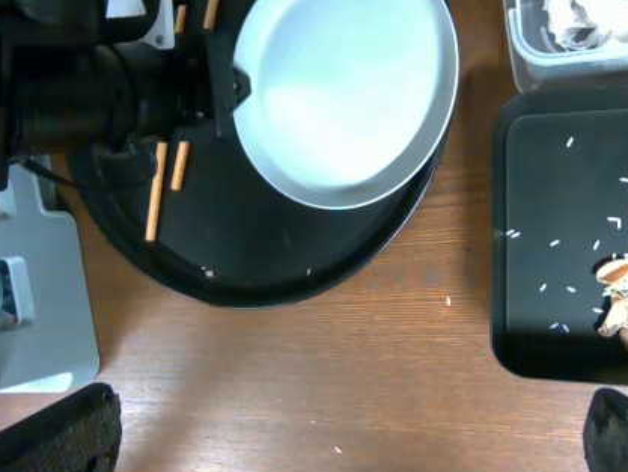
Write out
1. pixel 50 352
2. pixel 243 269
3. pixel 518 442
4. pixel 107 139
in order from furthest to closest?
pixel 50 352 → pixel 243 269 → pixel 518 442 → pixel 107 139

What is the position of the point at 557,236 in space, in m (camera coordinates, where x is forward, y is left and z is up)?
(0.337, -0.175, 0.000)

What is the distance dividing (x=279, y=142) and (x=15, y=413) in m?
0.440

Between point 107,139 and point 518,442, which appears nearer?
point 107,139

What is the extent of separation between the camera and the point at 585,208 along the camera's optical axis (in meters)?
0.329

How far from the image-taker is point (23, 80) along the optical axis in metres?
0.223

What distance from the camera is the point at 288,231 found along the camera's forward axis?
16.33 inches

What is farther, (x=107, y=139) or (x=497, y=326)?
(x=497, y=326)

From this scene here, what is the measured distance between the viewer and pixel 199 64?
0.992 feet

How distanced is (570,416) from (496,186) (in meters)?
0.179

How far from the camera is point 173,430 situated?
19.11 inches

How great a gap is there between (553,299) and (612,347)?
0.052 meters

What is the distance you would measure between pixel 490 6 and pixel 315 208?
200mm

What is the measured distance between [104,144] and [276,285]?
19.5cm

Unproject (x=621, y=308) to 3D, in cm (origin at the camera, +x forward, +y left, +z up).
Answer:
(32.5, -21.5, -5.1)

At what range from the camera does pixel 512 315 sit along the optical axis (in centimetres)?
35.5

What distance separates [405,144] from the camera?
1.207ft

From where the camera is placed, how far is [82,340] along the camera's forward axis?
497 millimetres

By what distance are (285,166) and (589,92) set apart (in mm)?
226

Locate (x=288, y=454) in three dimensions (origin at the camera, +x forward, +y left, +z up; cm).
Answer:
(43.9, 2.2, -19.5)

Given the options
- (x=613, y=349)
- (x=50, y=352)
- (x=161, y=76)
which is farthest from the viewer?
(x=50, y=352)

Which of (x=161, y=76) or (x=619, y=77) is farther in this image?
(x=619, y=77)

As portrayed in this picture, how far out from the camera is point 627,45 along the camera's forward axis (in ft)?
0.926
